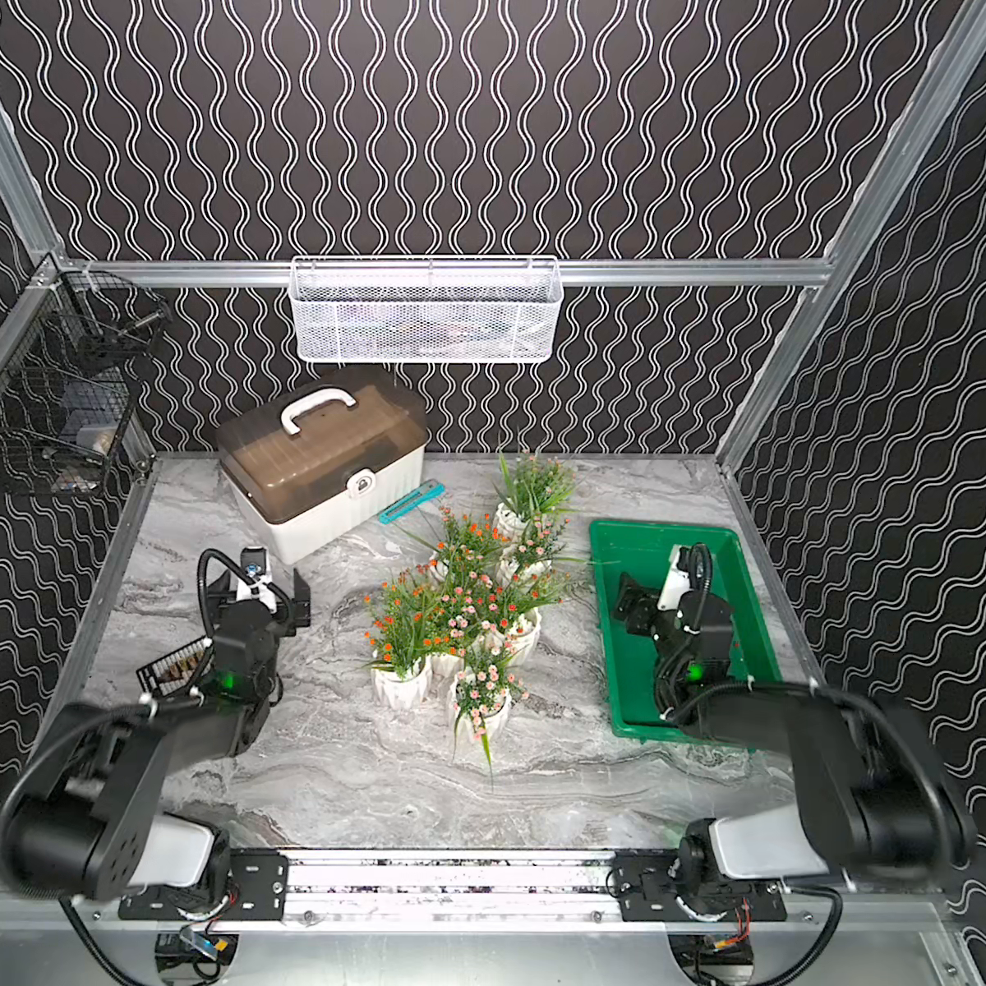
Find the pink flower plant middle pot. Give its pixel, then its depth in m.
(541, 540), 0.924 m
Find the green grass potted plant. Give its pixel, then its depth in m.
(536, 484), 1.020 m
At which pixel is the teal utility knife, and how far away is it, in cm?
(429, 491), 115.4 cm
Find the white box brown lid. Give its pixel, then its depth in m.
(301, 467), 0.922 m
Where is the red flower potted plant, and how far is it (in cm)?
(470, 541), 91.5 cm
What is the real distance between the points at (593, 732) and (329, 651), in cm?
41.1
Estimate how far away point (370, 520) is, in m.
1.105
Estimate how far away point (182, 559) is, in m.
1.073
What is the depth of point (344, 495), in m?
0.996
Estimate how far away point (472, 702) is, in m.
0.777
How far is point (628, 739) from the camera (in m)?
0.876
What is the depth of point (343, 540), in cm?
109.2
